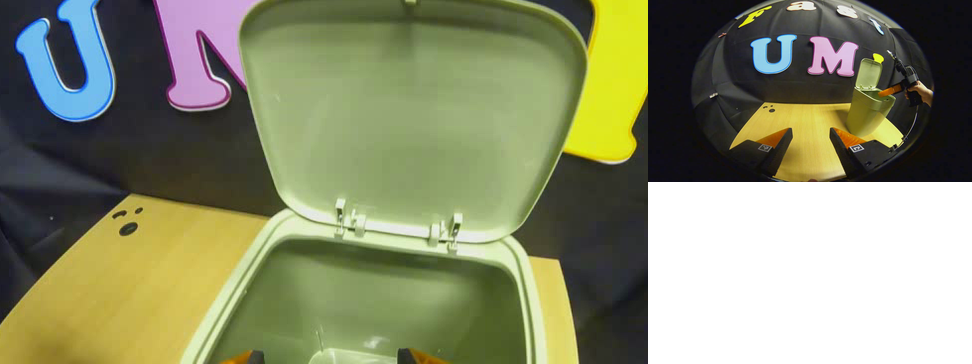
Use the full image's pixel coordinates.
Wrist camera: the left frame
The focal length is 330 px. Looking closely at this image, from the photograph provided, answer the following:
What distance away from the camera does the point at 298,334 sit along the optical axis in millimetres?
319

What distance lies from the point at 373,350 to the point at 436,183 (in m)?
0.28

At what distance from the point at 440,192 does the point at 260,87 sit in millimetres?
140

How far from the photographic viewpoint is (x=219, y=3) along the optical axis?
1.049ft

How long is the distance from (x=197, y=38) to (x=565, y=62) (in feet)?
1.31

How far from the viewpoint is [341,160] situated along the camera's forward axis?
216 mm

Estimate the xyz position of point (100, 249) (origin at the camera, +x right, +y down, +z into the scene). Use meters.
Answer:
(-0.540, 0.162, 0.628)

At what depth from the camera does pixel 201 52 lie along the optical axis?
0.38 meters

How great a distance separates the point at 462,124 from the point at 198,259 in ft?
1.87

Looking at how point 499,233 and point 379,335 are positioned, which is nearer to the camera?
point 499,233

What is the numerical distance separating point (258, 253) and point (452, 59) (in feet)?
0.64

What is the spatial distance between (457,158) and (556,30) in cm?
11.0

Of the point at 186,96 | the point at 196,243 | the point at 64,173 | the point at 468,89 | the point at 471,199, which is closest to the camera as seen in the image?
the point at 468,89

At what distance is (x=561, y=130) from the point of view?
0.14m

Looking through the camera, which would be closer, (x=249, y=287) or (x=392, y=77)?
(x=392, y=77)

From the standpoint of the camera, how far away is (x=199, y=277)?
54.3cm

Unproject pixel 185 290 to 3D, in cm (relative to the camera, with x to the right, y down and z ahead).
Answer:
(-25.2, 21.3, 51.4)

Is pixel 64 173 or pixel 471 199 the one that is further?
pixel 64 173

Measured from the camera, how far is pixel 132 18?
0.35 meters

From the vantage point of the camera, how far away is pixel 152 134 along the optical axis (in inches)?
21.16

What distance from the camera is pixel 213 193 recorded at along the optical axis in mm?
665

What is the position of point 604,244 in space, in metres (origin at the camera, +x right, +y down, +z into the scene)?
(0.497, 0.101, 0.401)

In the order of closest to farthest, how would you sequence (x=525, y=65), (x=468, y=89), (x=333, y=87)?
(x=525, y=65)
(x=468, y=89)
(x=333, y=87)
